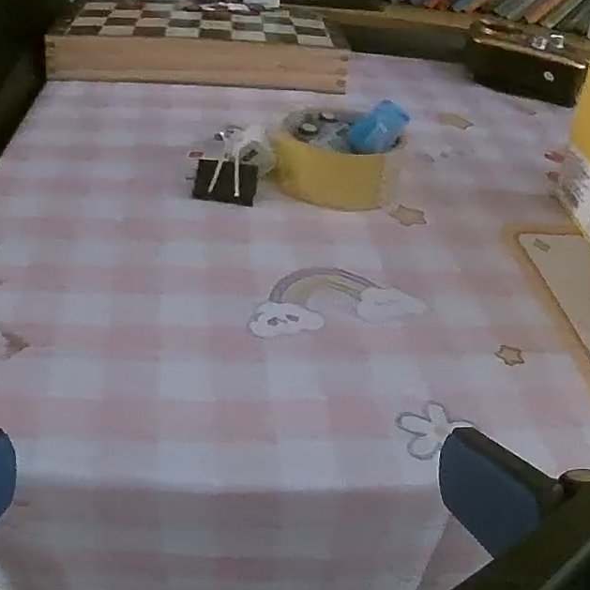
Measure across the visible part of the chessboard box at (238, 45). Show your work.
True size: about 28.1 cm
Opposite edges: (47, 37), (349, 51)
Size in pixels = sqrt((349 - 47)^2 + (51 - 37)^2) = 302 px
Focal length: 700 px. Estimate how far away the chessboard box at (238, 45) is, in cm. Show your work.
Depth = focal length * true size / size in pixels = 700 * 28.1 / 302 = 65.1 cm
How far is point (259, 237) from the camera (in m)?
0.436
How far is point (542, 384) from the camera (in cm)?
34.0
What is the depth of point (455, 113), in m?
0.637
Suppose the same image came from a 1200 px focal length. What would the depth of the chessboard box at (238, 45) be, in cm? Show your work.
Depth = focal length * true size / size in pixels = 1200 * 28.1 / 302 = 111.7 cm
